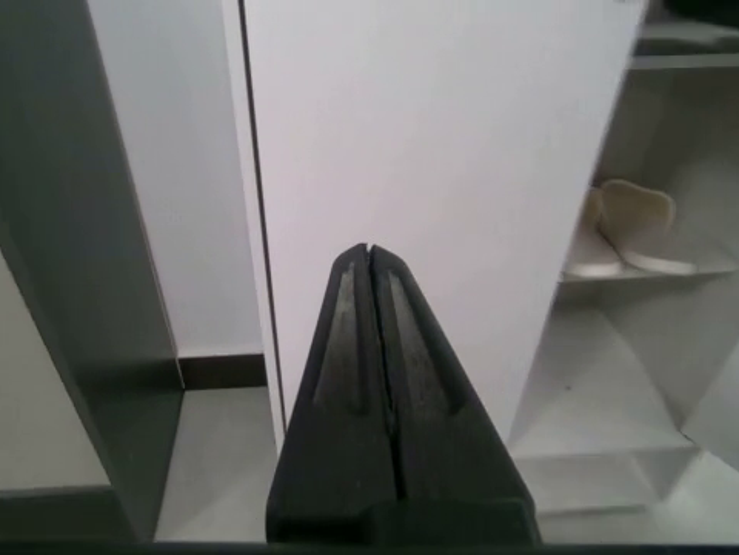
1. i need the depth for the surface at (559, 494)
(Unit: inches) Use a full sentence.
Looking through the camera, the surface at (559, 494) is about 26.9 in away.
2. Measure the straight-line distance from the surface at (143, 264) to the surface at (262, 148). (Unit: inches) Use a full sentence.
Between the surface at (143, 264) and the surface at (262, 148), the distance is 14.3 in.
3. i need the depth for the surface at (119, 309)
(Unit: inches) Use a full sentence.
Judging by eye, the surface at (119, 309) is 21.1 in from the camera.
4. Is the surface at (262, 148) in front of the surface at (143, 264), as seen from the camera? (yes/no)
yes
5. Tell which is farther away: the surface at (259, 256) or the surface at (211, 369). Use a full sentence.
Between the surface at (259, 256) and the surface at (211, 369), the object deeper in the scene is the surface at (211, 369).
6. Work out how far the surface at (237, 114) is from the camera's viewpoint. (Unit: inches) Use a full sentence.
The estimated depth of the surface at (237, 114) from the camera is 12.3 in.
